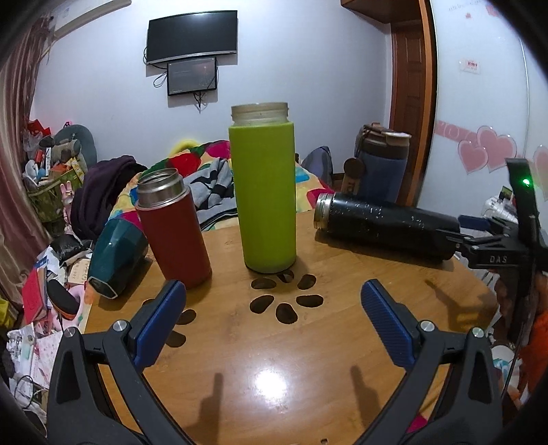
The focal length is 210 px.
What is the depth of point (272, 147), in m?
0.171
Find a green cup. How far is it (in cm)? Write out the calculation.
Position in the image: (264, 192)
Edges: (235, 189), (295, 186)
Span in pixels = sqrt((295 - 235)^2 + (189 - 186)^2) = 60 px
Real span ≈ 6.0 cm
Distance = focal length * real span / span in pixels = 210 * 6.0 / 60 = 21.0 cm
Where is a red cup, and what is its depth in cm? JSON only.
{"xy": [175, 226], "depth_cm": 17.9}
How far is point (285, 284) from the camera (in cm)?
22.5
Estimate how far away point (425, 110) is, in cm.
99.2
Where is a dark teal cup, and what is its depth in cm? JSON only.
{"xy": [116, 253], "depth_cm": 19.4}
